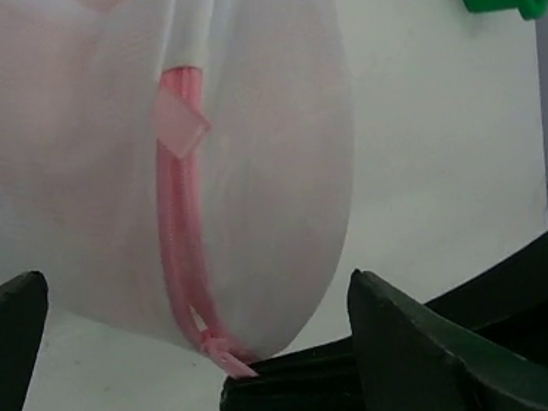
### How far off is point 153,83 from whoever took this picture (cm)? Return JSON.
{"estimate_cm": 16.2}

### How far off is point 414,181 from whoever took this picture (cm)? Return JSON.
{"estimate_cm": 49.3}

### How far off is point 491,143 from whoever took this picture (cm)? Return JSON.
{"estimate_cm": 58.5}

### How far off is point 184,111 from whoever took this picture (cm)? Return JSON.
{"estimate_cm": 15.8}

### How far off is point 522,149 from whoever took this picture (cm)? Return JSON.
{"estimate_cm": 63.3}

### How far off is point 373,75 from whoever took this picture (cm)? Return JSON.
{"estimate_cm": 44.7}

